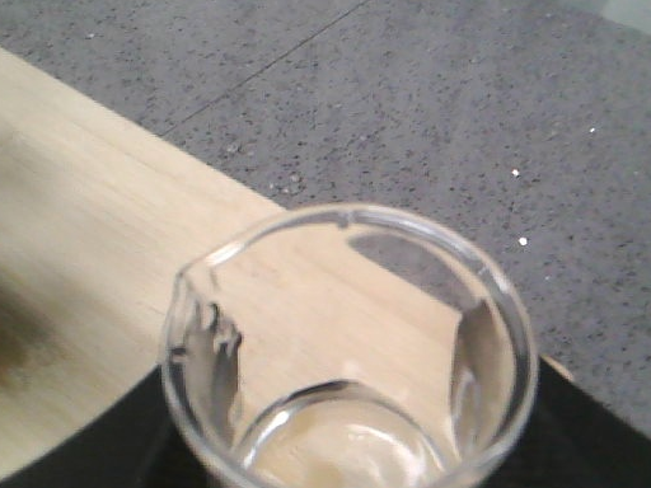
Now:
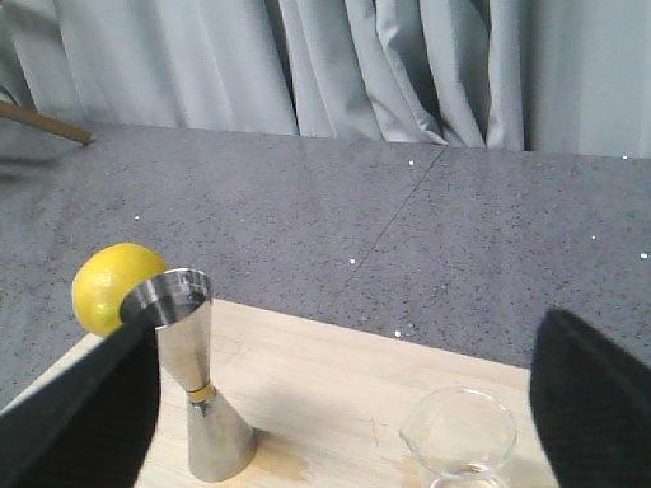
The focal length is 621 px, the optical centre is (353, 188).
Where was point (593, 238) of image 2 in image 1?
[591, 131]
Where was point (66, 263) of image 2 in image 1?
out of view
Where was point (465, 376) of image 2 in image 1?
[345, 283]
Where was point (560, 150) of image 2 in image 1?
[580, 5]
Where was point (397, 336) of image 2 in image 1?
[268, 188]
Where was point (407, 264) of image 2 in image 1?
[324, 93]
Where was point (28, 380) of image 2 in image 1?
out of view
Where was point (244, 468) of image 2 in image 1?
out of view
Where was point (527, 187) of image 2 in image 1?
[523, 39]
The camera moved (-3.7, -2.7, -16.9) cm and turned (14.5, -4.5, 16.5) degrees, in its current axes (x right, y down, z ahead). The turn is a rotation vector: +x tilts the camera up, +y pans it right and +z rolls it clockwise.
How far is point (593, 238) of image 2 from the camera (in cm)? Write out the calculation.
Same point in image 1: (591, 131)
Lens distortion: small
Corrected for the turn = (591, 131) rotated by (-14.5, 4.5, -16.5) degrees = (643, 213)
Disparity in x = 643 − 593 = 50 px
Pixels from centre = 643 − 353 = 290 px
Depth = (focal length × move right − pixels from centre × move ahead) / disparity = (621 × (-3.7) − 290 × (-16.9)) / 50 = (-2297.7 − (-4901)) / 50 = 2603.3 / 50 = 52.1 cm
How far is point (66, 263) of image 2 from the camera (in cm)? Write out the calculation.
Same point in image 1: out of view, so can't triangulate
Depth by eye ≈ 61.6 cm
